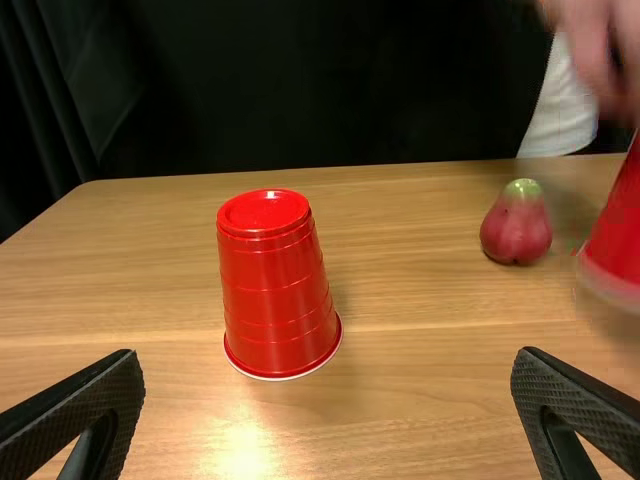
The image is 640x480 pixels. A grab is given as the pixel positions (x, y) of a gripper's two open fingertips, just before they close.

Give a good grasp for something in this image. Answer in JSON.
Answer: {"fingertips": [[203, 264], [335, 243]]}

